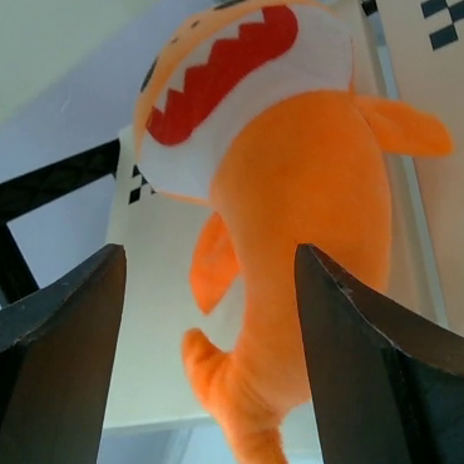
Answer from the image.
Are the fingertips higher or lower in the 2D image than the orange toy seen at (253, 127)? Lower.
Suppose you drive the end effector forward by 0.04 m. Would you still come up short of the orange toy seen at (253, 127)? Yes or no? Yes.
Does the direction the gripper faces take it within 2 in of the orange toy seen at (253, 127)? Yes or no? Yes.
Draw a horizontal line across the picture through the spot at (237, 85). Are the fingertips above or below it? Below.
